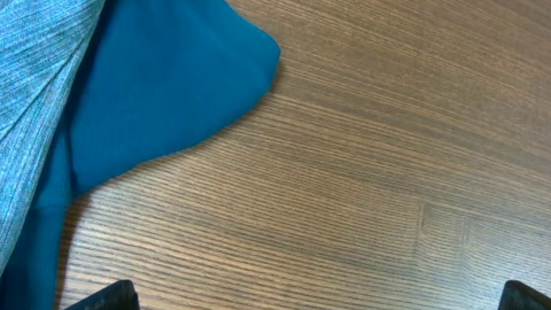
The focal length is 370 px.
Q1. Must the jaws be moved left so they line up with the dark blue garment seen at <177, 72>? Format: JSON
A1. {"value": true}

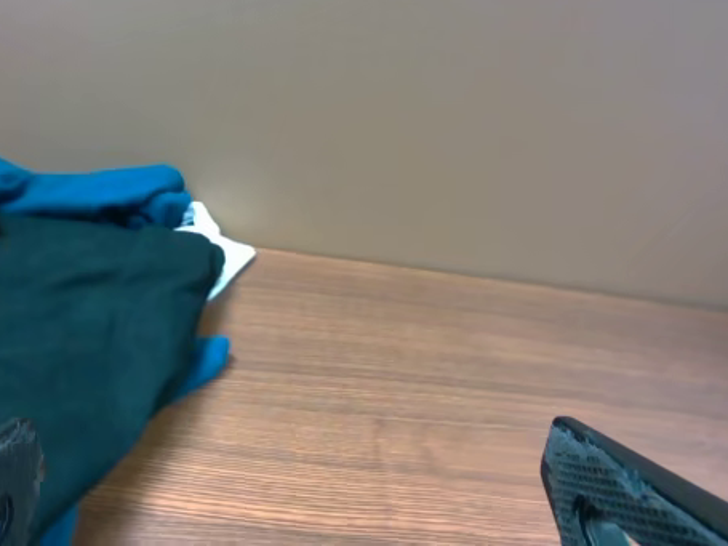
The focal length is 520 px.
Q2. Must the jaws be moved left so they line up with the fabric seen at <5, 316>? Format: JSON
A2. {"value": true}

